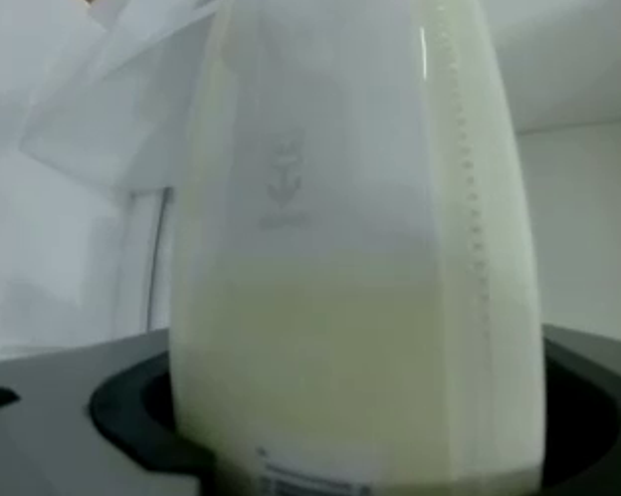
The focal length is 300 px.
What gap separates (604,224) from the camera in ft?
0.64

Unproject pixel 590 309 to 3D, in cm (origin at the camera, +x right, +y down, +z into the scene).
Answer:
(23.6, 6.8, 19.8)

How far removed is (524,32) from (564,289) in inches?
8.52

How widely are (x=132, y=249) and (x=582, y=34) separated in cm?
64.6

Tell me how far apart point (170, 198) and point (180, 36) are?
14.50 inches

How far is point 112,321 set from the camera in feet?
1.70

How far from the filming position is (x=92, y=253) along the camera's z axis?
484mm

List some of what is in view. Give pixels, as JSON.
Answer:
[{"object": "slab", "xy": [353, 172]}]

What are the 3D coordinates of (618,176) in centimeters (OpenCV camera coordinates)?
(28.6, -5.2, 18.8)

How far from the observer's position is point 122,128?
29.2 centimetres

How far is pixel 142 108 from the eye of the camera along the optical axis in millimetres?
254

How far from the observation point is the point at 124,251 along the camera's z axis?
0.52 metres

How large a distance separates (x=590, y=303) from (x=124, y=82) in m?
0.45

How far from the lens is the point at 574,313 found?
20.5 cm

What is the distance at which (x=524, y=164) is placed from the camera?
0.780 feet
